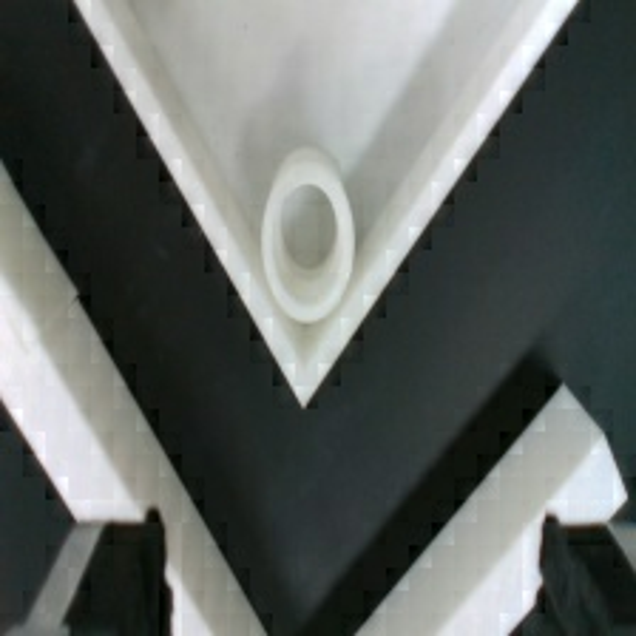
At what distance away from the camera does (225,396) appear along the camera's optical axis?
7.61 inches

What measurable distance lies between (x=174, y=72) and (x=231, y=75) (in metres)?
0.021

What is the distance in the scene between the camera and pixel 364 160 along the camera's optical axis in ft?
0.584

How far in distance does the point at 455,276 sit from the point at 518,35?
0.193ft

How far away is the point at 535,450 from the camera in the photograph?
19.1cm

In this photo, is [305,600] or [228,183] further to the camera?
[305,600]

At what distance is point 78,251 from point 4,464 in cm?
6.7

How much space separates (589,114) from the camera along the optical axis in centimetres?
18.0

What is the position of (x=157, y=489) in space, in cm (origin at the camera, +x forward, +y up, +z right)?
(18.2, -4.0, -6.7)

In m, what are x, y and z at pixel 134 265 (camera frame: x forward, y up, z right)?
(0.182, 0.011, -0.076)

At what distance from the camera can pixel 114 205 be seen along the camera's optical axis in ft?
0.584

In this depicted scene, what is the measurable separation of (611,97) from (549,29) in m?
0.058

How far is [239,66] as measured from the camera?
0.170m

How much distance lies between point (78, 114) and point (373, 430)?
13.9 cm

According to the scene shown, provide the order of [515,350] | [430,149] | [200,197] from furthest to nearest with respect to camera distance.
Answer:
[515,350] → [430,149] → [200,197]

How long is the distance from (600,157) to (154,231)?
181 mm

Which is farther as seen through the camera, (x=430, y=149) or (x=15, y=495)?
(x=15, y=495)

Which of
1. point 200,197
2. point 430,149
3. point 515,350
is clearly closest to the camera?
point 200,197

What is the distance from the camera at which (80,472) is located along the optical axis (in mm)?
167

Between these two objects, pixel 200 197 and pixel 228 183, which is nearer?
pixel 200 197

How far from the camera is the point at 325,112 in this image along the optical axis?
17.4 centimetres

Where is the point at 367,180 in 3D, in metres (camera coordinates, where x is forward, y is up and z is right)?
(0.179, 0.030, 0.018)

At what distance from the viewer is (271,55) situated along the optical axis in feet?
0.557
